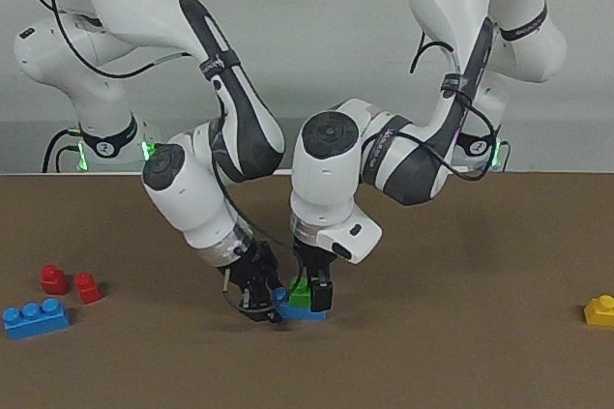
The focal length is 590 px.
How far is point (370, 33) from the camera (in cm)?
168.5
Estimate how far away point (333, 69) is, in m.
1.773
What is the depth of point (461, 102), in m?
0.754
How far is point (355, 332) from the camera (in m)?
1.023
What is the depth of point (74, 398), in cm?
94.1
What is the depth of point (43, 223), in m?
1.151
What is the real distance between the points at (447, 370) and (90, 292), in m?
0.626
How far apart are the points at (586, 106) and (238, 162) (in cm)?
155.7
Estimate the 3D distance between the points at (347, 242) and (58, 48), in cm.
67.1
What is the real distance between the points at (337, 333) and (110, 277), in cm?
42.4
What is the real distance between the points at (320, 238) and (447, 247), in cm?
40.8
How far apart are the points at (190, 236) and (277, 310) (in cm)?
22.7
